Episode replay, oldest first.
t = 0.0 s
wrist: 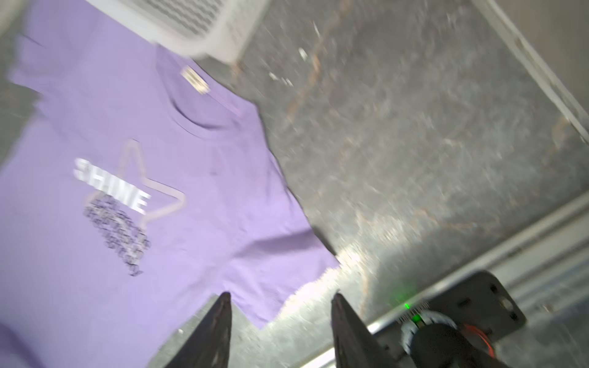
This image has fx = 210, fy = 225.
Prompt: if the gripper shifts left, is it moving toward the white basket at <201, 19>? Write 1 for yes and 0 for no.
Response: 1

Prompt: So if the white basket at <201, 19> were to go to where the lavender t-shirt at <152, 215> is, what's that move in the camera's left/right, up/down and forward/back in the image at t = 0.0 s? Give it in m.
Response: 0.083 to the left, 0.264 down, 0.022 forward

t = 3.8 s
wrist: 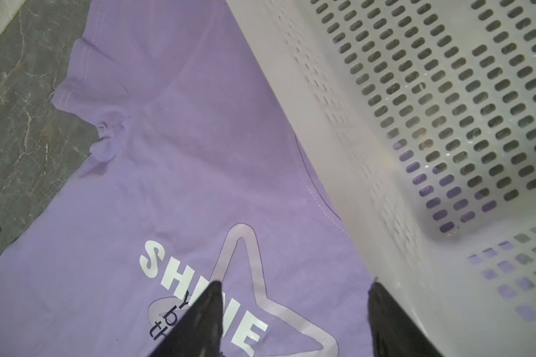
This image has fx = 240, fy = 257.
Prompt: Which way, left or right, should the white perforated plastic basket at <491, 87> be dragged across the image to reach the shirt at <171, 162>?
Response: left

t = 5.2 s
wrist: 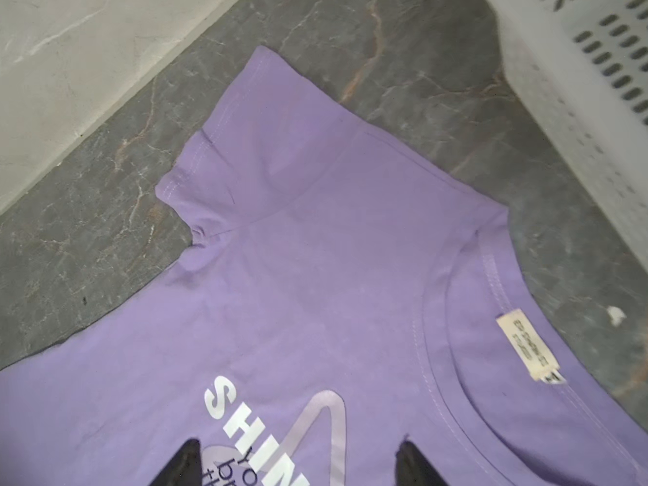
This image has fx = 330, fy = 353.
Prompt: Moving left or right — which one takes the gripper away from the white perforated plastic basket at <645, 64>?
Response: left

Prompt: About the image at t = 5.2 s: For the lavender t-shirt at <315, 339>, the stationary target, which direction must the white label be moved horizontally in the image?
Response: left

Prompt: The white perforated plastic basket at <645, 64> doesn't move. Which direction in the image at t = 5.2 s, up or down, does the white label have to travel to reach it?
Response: up

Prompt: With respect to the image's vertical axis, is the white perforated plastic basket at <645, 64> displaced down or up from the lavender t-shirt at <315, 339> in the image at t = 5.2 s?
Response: up

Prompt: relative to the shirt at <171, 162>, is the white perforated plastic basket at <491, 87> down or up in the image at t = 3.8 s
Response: up

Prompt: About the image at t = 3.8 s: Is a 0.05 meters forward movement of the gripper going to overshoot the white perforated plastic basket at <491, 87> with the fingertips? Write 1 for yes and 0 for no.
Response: 0

